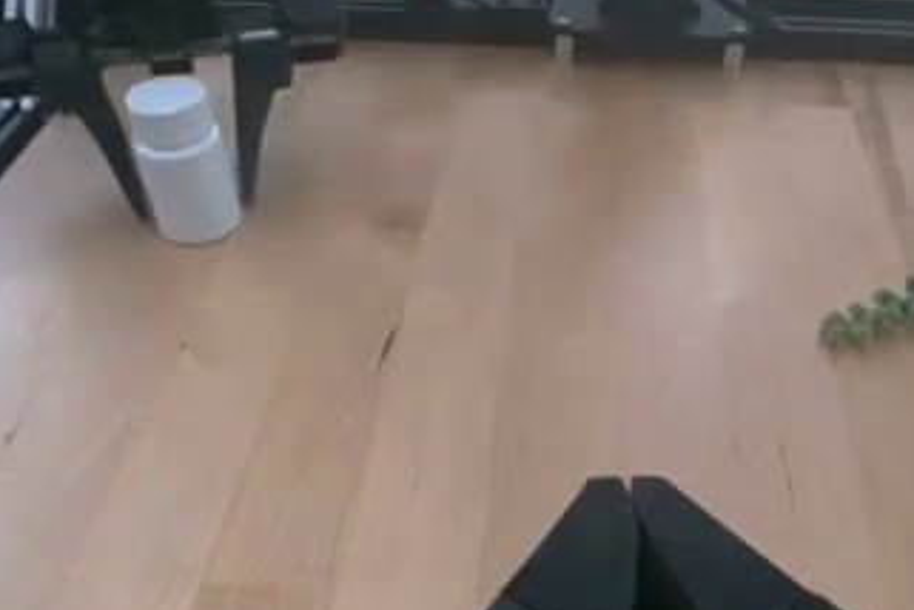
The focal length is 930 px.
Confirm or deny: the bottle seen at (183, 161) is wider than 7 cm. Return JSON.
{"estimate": false}
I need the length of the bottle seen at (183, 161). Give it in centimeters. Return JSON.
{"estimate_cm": 7.5}
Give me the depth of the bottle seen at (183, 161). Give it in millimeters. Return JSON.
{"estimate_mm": 418}
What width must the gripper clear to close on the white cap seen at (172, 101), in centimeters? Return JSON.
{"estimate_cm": 3.5}
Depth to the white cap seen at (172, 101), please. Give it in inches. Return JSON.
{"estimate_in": 16.1}
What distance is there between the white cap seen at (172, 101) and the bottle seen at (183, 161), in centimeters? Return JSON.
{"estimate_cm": 2.6}
